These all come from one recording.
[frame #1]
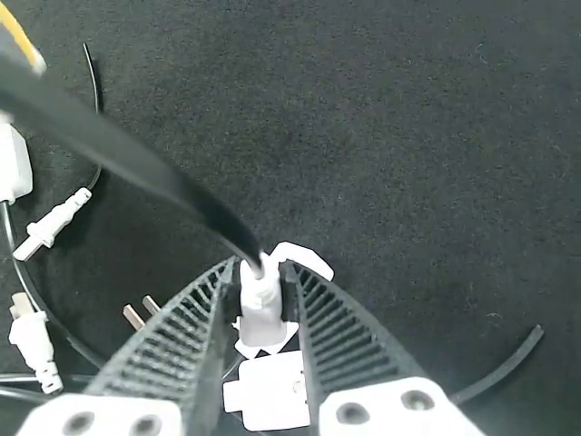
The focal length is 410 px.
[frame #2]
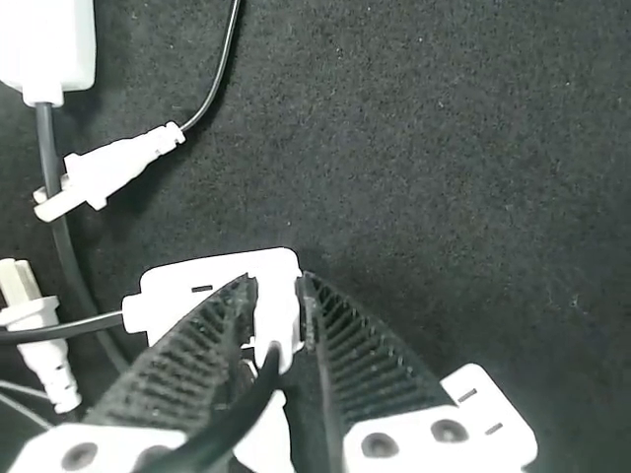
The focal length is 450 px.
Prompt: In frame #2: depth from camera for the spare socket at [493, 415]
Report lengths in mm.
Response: 137

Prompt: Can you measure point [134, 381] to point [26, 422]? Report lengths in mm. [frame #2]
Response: 103

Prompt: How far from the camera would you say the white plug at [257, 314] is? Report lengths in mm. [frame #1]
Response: 121

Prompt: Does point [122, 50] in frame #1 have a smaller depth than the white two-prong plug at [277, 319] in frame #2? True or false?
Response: False

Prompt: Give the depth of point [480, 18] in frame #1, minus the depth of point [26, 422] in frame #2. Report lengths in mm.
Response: 127

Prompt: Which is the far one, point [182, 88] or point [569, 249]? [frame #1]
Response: point [182, 88]

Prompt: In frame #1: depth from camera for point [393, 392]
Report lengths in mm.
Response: 78

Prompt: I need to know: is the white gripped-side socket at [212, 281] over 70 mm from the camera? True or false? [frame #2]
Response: True

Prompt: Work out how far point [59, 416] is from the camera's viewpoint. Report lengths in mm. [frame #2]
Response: 159

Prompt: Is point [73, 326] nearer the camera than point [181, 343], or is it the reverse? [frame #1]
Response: point [181, 343]

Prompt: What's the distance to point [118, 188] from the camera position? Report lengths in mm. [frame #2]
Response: 151

